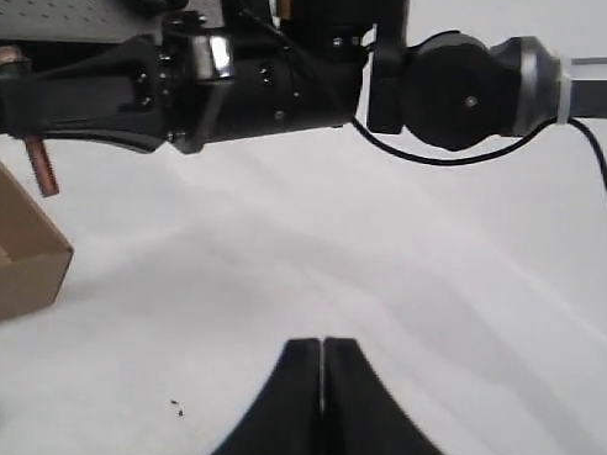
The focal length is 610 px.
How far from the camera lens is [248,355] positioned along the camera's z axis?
1.509 ft

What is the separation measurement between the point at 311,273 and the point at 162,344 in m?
0.192

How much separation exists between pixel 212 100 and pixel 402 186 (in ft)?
1.965

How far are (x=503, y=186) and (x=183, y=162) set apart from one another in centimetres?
43.3

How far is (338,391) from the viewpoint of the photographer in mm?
94

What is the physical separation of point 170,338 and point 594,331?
0.580 metres

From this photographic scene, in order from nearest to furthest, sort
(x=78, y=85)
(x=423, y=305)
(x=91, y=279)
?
(x=78, y=85) → (x=91, y=279) → (x=423, y=305)

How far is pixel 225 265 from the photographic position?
0.532 meters

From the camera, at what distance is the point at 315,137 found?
0.852 m

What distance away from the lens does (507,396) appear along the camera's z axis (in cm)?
57.4

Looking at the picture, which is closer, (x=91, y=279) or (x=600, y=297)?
(x=91, y=279)

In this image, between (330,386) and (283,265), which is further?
(283,265)

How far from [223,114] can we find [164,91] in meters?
0.032

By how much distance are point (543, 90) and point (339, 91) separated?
11.9cm

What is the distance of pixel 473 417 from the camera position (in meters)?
0.526

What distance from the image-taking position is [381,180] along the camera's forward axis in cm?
84.4

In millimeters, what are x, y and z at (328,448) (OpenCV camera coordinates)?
(4, 37, 102)

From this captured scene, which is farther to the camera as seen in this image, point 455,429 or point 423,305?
point 423,305

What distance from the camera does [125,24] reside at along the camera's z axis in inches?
27.76

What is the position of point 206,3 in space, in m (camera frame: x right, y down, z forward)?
(-0.145, -0.336, 0.911)

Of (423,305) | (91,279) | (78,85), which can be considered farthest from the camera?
(423,305)

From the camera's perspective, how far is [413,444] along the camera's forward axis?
7.9 centimetres

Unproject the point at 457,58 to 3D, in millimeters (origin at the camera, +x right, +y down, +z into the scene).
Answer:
(87, -96, 343)
